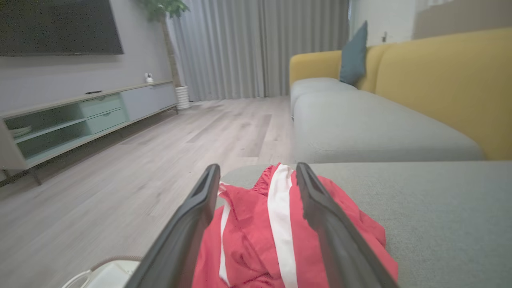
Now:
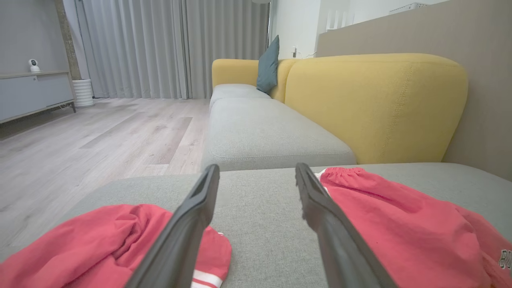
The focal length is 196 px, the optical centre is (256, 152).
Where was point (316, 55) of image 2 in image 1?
[414, 37]
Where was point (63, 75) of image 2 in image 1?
[169, 83]
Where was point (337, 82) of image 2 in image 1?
[454, 64]
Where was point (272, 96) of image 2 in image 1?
[358, 87]
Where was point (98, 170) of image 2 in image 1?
[203, 160]
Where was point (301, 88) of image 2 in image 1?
[399, 75]
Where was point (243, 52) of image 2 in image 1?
[320, 45]
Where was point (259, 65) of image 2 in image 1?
[343, 56]
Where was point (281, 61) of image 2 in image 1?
[369, 48]
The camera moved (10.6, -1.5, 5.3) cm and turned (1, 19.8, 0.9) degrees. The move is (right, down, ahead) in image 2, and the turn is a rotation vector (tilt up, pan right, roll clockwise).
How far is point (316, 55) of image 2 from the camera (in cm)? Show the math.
In image 1: (414, 37)
Lens distortion: too large to triangulate
Depth by eye ~ 175.9 cm
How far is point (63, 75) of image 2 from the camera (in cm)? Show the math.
In image 1: (169, 83)
Lens distortion: too large to triangulate
Depth by eye ~ 211.7 cm
